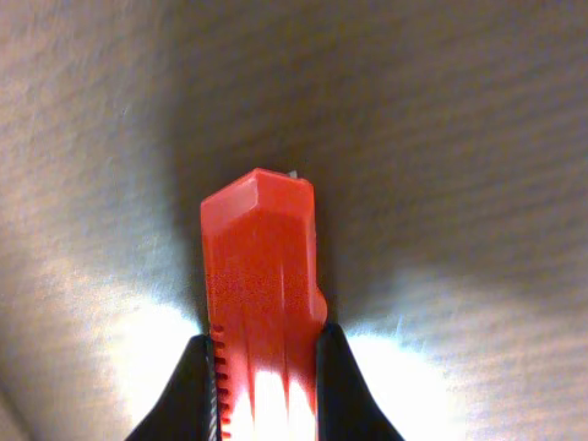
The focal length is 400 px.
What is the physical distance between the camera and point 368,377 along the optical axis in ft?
0.338

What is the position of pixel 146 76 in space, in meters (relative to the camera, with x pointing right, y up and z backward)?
(-0.031, 0.030, -0.082)

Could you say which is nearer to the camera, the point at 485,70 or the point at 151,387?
the point at 485,70

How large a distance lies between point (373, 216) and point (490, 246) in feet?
0.087

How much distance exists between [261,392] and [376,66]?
0.064m

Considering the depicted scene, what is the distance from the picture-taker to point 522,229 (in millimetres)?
89

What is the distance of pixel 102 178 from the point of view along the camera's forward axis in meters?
0.089

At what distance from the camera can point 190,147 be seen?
0.282ft

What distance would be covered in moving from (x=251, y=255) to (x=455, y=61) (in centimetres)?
5.5

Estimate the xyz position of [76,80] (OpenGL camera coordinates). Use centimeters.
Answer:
(-4.7, 3.0, -8.2)

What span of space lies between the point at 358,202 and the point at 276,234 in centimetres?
2.0

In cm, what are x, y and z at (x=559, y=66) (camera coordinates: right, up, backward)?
(5.0, 2.9, -7.8)

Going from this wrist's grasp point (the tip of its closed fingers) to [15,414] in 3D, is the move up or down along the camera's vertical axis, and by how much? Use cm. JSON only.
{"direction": "down", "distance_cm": 2.4}

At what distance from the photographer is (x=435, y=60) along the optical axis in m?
0.078

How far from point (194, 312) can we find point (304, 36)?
2.73 inches

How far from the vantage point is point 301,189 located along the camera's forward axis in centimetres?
8.3

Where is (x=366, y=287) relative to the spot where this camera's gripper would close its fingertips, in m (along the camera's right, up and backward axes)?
(0.024, 0.019, 0.000)

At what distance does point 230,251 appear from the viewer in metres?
0.083

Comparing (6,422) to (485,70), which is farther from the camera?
(6,422)

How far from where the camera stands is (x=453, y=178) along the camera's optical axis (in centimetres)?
8.6

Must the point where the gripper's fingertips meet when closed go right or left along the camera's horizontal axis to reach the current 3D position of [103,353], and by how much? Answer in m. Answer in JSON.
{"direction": "left", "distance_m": 0.045}

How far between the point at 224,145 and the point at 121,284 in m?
0.045

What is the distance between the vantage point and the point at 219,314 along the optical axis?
0.086m

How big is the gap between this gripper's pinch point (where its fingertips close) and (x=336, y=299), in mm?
23

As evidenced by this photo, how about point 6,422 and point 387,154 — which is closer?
point 387,154
